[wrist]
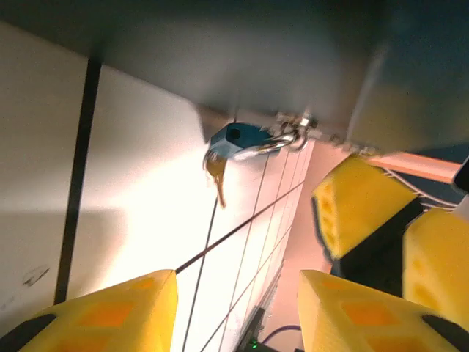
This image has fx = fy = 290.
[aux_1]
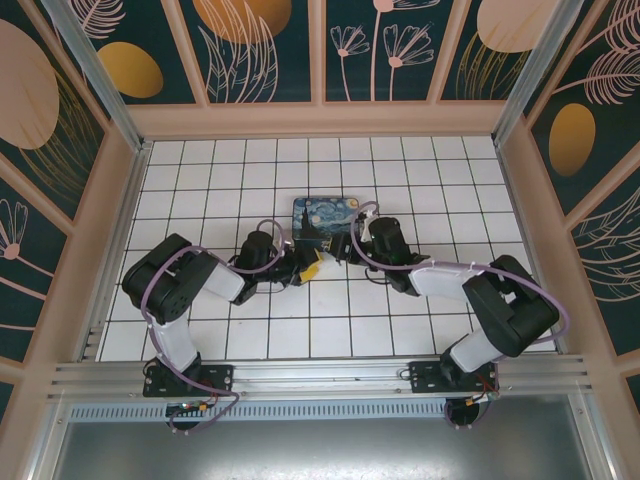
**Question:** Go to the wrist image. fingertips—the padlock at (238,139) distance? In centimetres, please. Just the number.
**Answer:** 5.9

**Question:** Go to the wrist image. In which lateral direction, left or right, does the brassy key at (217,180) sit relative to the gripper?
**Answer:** left

